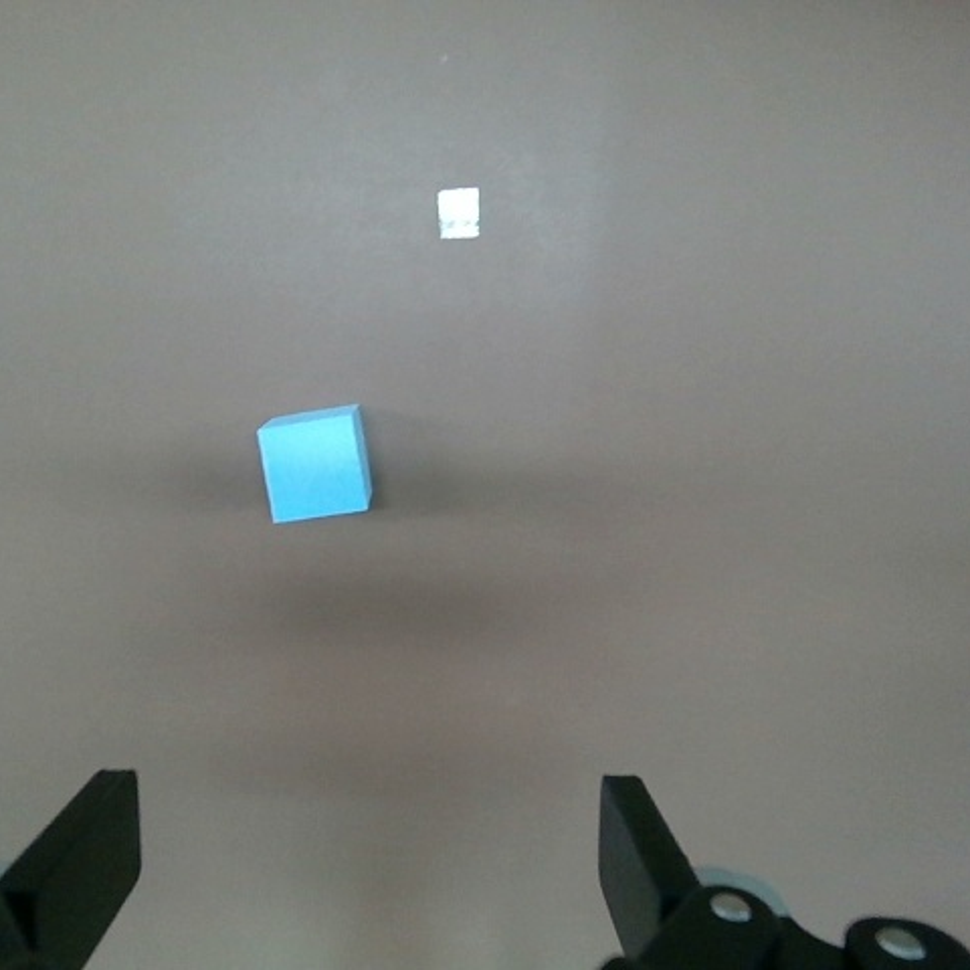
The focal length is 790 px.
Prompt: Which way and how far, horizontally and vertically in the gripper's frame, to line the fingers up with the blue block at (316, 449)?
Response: 0.057 m left and 0.061 m up

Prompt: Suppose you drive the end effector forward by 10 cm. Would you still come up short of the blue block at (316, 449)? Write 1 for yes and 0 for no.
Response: 1

